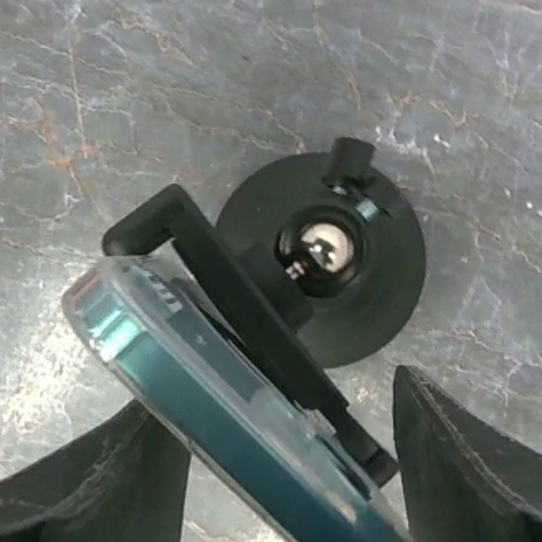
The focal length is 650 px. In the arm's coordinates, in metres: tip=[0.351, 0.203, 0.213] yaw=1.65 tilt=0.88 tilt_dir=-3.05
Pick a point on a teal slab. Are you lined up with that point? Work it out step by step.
Teal slab: at (223, 420)
Spot straight below the gripper: (306, 335)
Error right in the image ≈ -0.010 m
Error up in the image ≈ -0.002 m
Image right, in the arm's axes = (cos(yaw), sin(yaw)) = (cos(1.65), sin(1.65)) = (-0.079, 0.997)
Image up, in the arm's axes = (-sin(yaw), cos(yaw)) = (-0.997, -0.079)
Move = error right · image right + error up · image up = -0.010 · (-0.079, 0.997) + (-0.002) · (-0.997, -0.079) = (0.003, -0.010) m
Goal = tip + move = (0.351, 0.203) + (0.003, -0.010) = (0.354, 0.193) m
Distance to move = √(0.003² + (-0.010)²) = 0.010 m
Lined up (within 0.02 m)? 0.010 < 0.02, so yes
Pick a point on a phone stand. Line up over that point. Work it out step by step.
Phone stand: at (384, 294)
Spot straight below the gripper: (306, 335)
Error right in the image ≈ 0.040 m
Error up in the image ≈ 0.020 m
Image right, in the arm's axes = (cos(yaw), sin(yaw)) = (cos(1.65), sin(1.65)) = (-0.079, 0.997)
Image up, in the arm's axes = (-sin(yaw), cos(yaw)) = (-0.997, -0.079)
Move = error right · image right + error up · image up = 0.040 · (-0.079, 0.997) + 0.020 · (-0.997, -0.079) = (-0.023, 0.038) m
Goal = tip + move = (0.351, 0.203) + (-0.023, 0.038) = (0.328, 0.241) m
Distance to move = √((-0.023)² + 0.038²) = 0.044 m
Lined up before moving (within 0.02 m)? 0.044 ≥ 0.02, so no
